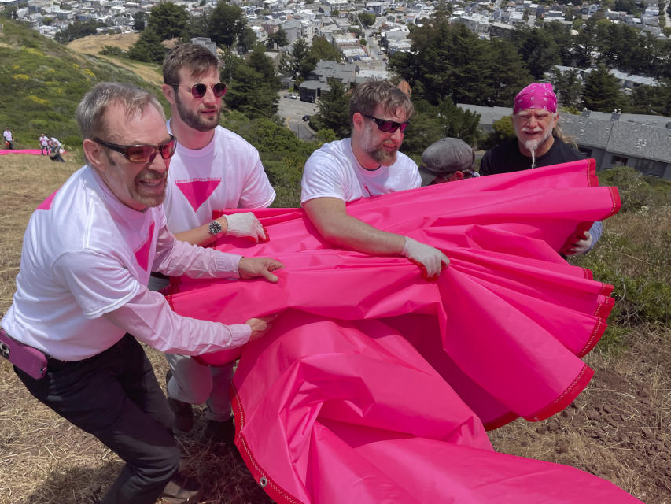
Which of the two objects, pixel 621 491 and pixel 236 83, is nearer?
pixel 621 491

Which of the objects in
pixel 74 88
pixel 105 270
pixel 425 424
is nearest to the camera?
pixel 105 270

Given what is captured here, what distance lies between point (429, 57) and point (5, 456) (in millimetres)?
80636

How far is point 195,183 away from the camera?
10.9 ft

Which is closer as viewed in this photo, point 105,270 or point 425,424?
point 105,270

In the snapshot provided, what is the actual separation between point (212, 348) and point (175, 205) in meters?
1.13

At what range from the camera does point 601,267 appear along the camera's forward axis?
19.5 ft

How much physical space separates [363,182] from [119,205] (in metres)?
1.63

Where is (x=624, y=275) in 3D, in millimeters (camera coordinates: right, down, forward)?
(3051, 246, 5877)

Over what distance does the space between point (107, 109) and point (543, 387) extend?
7.66 ft

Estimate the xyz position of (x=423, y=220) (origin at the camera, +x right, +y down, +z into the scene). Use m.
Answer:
(0.50, -0.18, 3.14)

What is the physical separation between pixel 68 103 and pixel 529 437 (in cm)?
3861

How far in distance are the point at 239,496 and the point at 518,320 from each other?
1.96m

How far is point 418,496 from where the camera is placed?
222 cm

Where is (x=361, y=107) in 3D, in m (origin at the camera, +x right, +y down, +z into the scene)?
(0.15, -0.85, 3.23)

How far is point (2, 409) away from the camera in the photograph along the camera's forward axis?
3891 mm

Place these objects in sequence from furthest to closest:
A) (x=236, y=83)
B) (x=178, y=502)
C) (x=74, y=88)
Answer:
(x=236, y=83)
(x=74, y=88)
(x=178, y=502)

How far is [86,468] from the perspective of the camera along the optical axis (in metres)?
3.49

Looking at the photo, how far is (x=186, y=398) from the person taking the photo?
348cm

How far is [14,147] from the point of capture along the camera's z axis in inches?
957

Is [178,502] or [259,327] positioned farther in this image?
[178,502]

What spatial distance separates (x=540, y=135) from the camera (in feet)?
12.7

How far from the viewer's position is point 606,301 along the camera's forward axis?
2.84 metres
